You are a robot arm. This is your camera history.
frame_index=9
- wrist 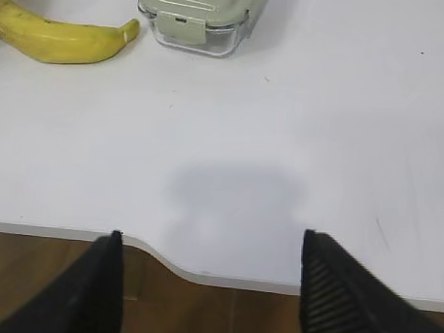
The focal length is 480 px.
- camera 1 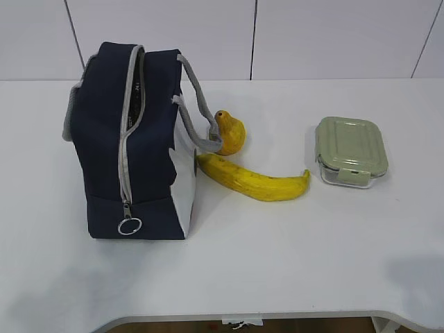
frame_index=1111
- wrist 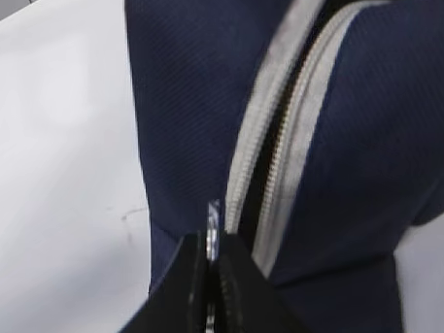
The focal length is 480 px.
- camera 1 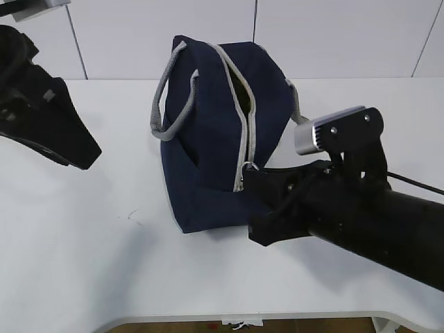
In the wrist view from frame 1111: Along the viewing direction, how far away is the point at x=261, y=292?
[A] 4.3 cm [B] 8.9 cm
B

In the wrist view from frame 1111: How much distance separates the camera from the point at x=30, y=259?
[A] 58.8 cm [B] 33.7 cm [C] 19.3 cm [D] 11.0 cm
B

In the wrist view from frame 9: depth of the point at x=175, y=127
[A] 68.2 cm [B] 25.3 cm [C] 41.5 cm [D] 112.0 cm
C

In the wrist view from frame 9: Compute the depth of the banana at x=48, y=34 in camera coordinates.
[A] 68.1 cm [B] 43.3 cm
B

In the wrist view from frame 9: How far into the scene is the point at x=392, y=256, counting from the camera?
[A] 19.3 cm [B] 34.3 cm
B

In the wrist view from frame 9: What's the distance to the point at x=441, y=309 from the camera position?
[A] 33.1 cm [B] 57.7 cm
A

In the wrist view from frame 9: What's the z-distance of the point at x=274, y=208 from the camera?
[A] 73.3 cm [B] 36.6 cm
B

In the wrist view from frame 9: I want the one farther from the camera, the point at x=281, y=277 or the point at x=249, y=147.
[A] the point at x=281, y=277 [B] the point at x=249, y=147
B

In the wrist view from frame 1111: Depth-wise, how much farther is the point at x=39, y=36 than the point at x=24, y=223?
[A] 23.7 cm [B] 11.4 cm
A

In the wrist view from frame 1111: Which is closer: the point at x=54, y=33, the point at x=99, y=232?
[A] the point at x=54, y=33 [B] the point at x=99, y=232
B

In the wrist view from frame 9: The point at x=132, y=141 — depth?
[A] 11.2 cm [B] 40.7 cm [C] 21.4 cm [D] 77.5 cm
B

